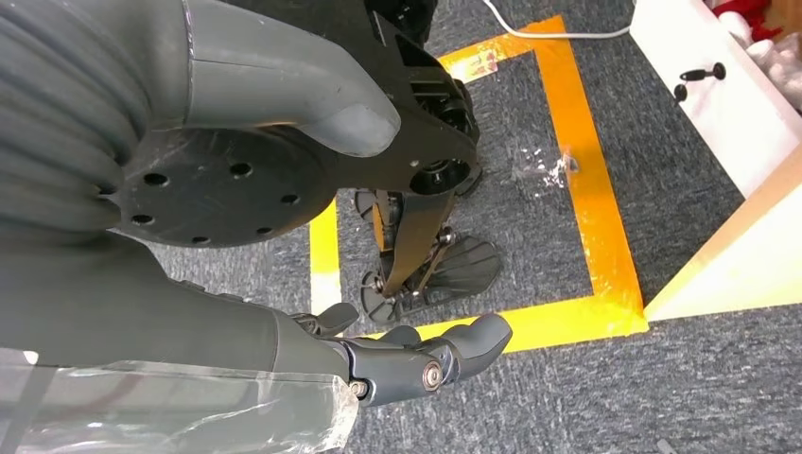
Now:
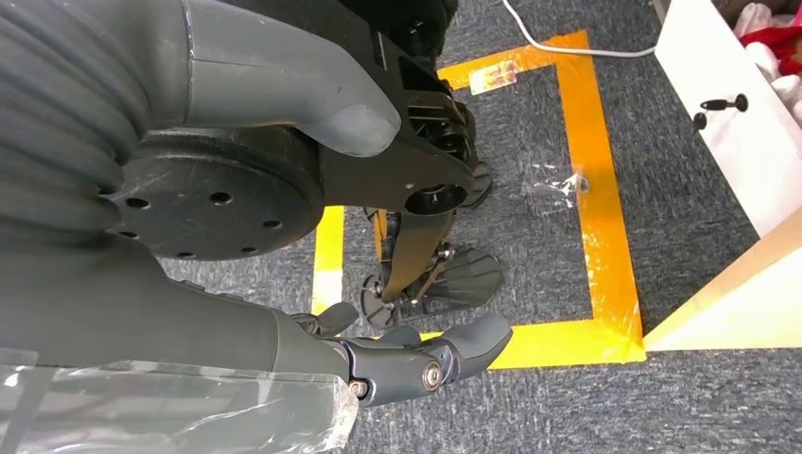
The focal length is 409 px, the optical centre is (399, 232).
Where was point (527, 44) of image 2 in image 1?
[504, 33]
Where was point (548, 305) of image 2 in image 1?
[548, 285]
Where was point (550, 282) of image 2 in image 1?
[548, 263]
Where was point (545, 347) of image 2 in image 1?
[549, 327]
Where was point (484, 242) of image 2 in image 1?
[479, 229]
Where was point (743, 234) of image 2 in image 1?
[731, 199]
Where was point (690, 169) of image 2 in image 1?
[674, 141]
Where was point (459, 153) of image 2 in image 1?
[460, 128]
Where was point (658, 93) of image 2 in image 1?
[637, 70]
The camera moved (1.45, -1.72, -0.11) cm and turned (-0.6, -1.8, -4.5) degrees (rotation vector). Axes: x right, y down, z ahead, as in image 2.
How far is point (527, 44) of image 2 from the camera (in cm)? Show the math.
Same point in image 1: (504, 33)
Lens distortion: small
With the camera's turn undone = (504, 33) rotated by (0.6, 1.8, 4.5) degrees = (534, 35)
Shift in y = 35 - 44 = -9 px, too small to triangulate
Depth ≈ 83.6 cm
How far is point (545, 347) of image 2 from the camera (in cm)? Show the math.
Same point in image 1: (549, 327)
Lens distortion: small
With the camera's turn undone = (549, 327) rotated by (0.6, 1.8, 4.5) degrees = (555, 336)
Shift in y = 336 - 347 = -11 px
Pixels from centre = 336 - 232 = 104 px
Depth = (focal length · move down - pixels from centre · move ahead) / shift = (409 · (-1.72) - 104 · (-0.11)) / (-11) = (-703.48 - (-11.44)) / (-11) = -692.04 / (-11) = 62.9 cm
